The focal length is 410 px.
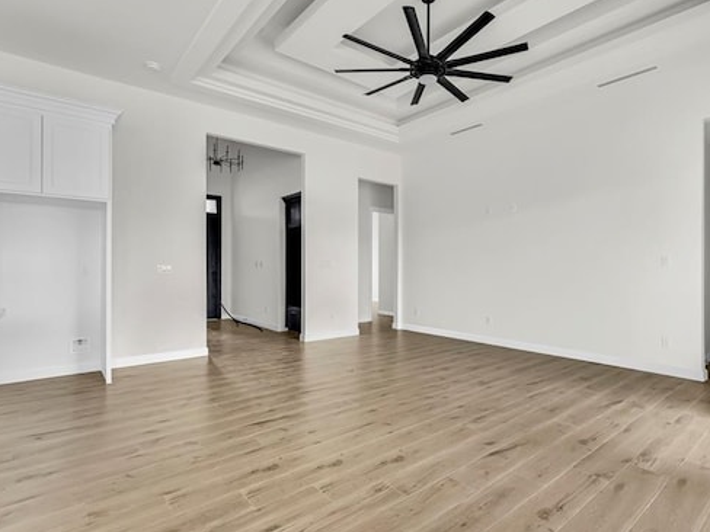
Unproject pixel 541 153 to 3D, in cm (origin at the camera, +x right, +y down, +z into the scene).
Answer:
(255, -153, 541)

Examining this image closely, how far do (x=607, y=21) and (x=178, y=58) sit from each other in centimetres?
422

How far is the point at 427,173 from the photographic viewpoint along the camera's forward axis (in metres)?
7.16

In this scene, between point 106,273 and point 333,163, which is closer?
point 106,273

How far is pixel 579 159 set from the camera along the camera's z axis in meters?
4.99

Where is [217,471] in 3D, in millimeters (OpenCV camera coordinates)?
(-782, 1188, 2446)

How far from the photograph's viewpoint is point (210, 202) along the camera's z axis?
9.32 m

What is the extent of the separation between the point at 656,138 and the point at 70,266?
21.4 feet

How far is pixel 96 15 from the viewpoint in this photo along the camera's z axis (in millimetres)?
3668

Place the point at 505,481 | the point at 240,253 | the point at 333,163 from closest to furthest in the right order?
1. the point at 505,481
2. the point at 333,163
3. the point at 240,253

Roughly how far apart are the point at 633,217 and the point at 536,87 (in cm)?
193

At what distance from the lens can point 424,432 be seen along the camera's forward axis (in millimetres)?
2904

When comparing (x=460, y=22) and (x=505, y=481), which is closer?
(x=505, y=481)

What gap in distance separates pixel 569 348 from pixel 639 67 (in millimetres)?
3317

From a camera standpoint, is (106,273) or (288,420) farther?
(106,273)

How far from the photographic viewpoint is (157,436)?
2.96 metres

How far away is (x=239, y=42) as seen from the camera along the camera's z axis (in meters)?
4.18

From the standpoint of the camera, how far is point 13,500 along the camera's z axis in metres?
2.22

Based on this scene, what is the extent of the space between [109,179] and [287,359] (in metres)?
2.75

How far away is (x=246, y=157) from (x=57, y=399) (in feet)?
19.1

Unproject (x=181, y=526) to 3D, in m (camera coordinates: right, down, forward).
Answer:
(-0.78, 1.18, 1.94)

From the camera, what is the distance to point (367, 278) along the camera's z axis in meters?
8.61

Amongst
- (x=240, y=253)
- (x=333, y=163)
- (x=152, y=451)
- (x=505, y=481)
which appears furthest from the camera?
(x=240, y=253)
